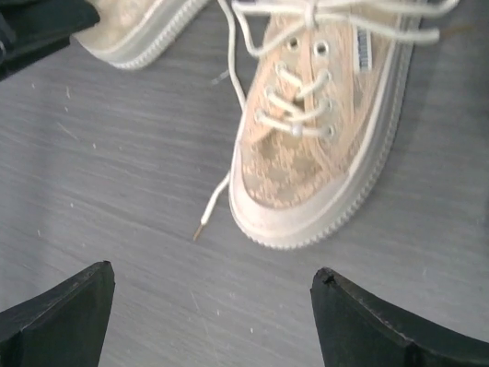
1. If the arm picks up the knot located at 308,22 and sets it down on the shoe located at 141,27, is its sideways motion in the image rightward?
no
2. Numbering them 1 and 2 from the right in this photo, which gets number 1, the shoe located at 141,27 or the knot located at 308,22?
the knot
